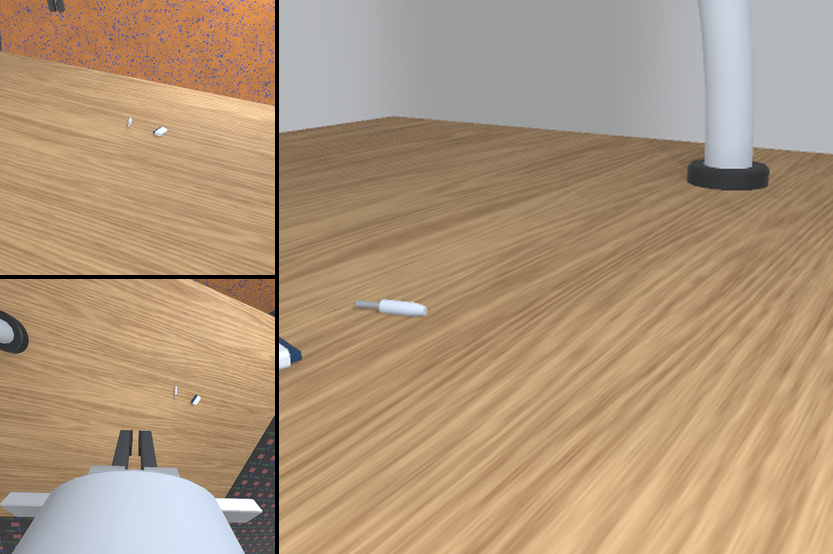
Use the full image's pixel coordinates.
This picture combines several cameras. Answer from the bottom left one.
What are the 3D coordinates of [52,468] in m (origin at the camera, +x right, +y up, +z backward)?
(-0.340, -0.207, -0.418)

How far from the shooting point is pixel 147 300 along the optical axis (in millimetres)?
294

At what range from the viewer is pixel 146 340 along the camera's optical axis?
323 millimetres

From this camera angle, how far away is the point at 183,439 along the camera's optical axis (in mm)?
449

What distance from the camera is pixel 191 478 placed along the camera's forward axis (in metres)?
0.526

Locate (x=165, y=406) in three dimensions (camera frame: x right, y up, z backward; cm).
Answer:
(10.6, 4.0, -39.4)

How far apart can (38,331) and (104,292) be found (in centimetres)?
20.7

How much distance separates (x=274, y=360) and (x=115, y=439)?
26.29 inches

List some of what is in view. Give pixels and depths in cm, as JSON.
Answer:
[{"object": "plug", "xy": [175, 391], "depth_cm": 37.4}]

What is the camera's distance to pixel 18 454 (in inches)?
15.14

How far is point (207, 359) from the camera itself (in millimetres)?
361

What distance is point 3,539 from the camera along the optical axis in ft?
4.630

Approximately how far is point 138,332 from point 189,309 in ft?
0.541

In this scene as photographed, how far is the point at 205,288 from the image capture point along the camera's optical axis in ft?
0.987

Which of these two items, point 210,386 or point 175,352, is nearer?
point 175,352

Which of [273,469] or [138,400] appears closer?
[138,400]

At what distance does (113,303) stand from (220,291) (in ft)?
1.968

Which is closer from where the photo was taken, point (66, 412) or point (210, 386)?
point (66, 412)
